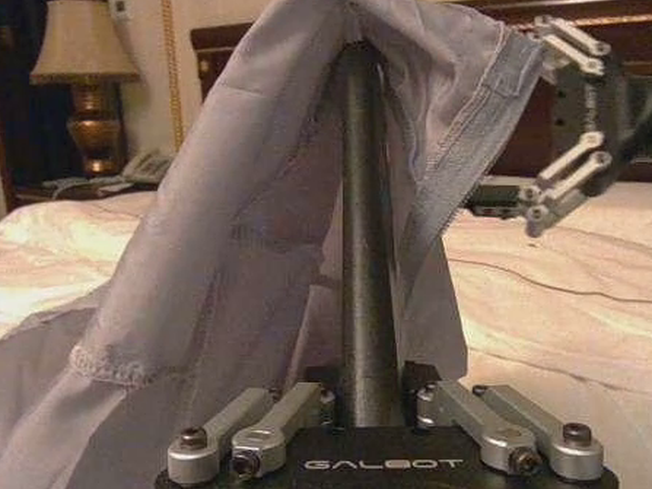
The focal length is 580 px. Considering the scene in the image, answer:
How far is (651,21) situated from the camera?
1.488 meters

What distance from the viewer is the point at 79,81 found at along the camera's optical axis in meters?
2.409

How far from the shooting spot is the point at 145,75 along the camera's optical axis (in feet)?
8.666

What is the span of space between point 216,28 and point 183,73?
333 millimetres

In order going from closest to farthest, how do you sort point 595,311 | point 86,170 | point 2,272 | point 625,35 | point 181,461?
1. point 181,461
2. point 595,311
3. point 2,272
4. point 625,35
5. point 86,170

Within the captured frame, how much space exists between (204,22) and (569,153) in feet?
7.576

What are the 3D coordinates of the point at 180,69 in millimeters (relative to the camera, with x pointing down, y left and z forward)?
(-765, 637, 2515)

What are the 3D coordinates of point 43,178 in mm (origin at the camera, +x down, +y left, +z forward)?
(-400, 1721, 3506)

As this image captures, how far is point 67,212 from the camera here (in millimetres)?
1504

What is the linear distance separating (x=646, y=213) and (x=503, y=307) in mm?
617

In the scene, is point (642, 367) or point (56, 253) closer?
point (642, 367)

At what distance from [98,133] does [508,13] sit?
1.768 m

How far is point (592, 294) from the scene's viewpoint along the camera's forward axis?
0.868 metres

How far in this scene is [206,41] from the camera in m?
2.299

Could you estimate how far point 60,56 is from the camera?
234.7 centimetres

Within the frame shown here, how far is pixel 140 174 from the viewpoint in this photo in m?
2.369

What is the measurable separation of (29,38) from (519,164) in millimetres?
3005

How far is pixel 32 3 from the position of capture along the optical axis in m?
3.347

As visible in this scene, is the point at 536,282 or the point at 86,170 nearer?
the point at 536,282

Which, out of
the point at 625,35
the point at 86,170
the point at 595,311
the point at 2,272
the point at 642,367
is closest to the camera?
the point at 642,367

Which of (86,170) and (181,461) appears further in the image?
(86,170)

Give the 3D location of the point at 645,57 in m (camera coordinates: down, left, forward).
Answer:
(-0.501, -0.856, 1.515)

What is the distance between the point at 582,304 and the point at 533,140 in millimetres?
1004
